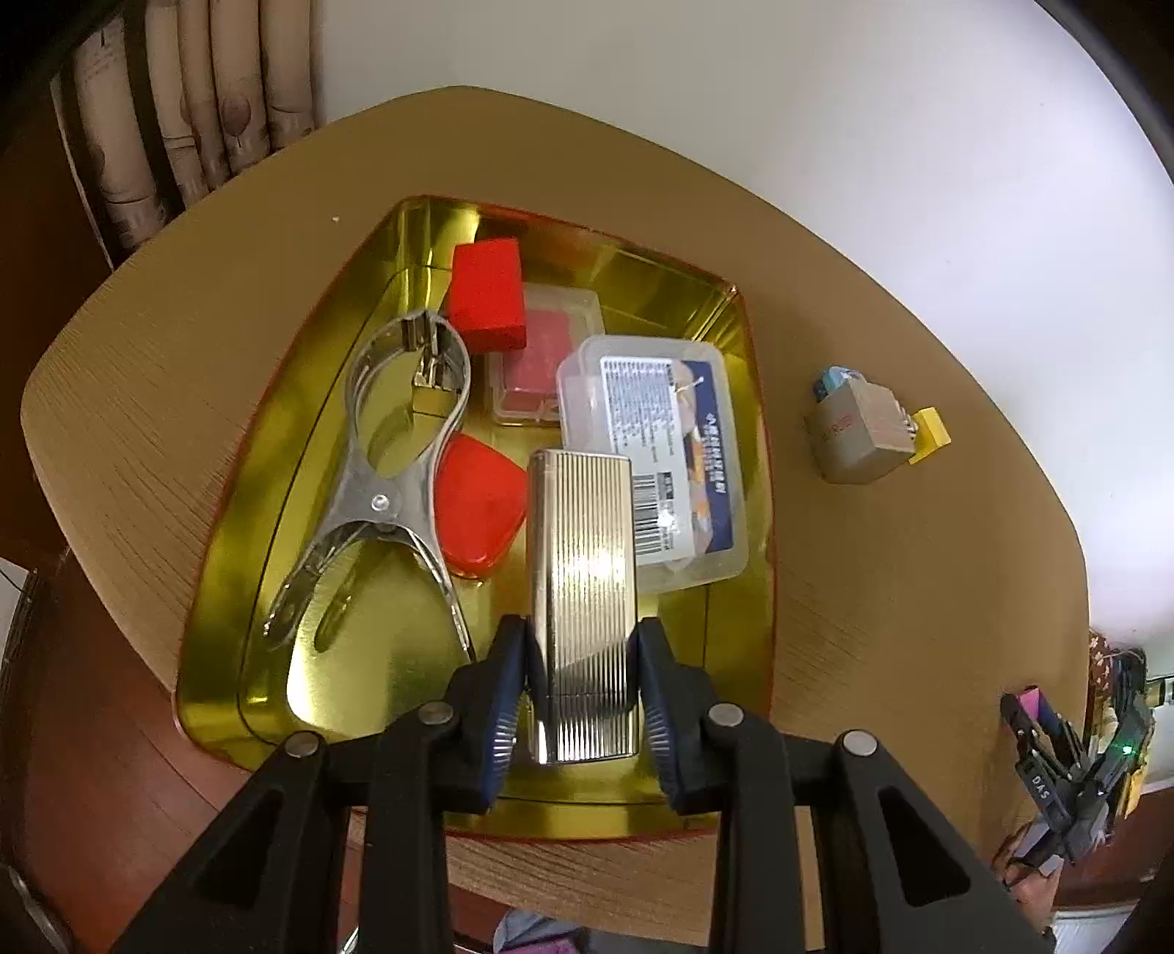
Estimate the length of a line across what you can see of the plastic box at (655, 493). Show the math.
Real size ≈ 9.4 cm
Edge pixels: (635, 336), (669, 592)
Apparent size = √((669 − 635)² + (592 − 336)²) = 258 px
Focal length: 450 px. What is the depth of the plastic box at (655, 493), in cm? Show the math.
Distance = focal length × real size / apparent size = 450 × 9.4 / 258 = 16.4 cm
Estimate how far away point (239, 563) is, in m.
0.126
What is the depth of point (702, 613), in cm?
19.0
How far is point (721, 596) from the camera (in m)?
0.182
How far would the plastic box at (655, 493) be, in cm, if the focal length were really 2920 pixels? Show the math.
Distance = focal length × real size / apparent size = 2920 × 9.4 / 258 = 106.4 cm
